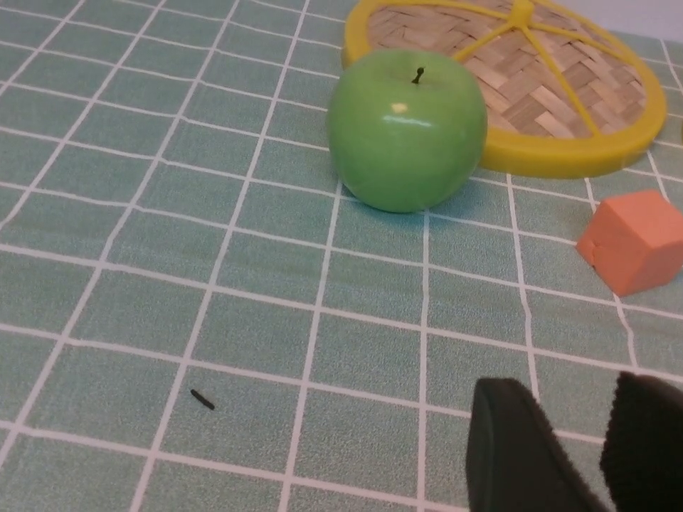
> From where this photo was taken, how far away is the point at (x=485, y=289) (centimeters)? Round it.
30 cm
> distance camera the point at (x=409, y=101)
In centimeters, please. Round it.
28 cm
> The point at (x=409, y=101) is how far from the point at (x=485, y=289) (centimeters)? Round it.
9 cm
> Which of these two is further from the camera: the point at (x=256, y=55), the point at (x=495, y=453)?
the point at (x=256, y=55)
